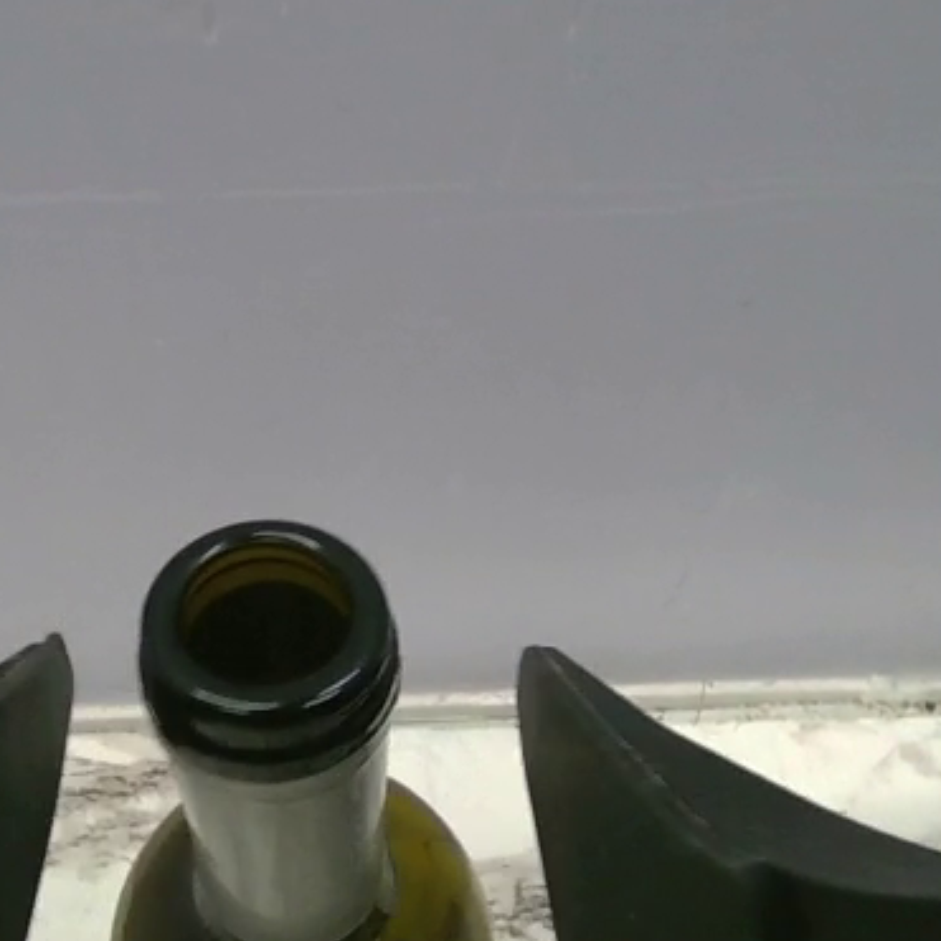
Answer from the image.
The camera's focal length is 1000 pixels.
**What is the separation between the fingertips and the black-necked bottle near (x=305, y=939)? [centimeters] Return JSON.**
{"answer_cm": 3.9}

